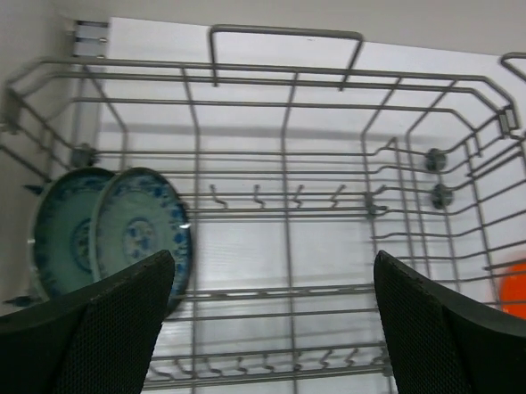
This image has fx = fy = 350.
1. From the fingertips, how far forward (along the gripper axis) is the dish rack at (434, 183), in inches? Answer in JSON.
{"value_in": 11.1}
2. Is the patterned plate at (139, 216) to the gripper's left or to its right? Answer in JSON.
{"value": "left"}
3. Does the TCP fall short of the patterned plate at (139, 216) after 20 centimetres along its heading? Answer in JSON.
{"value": false}
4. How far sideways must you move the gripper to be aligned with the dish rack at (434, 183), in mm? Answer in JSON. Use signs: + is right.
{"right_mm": 222}
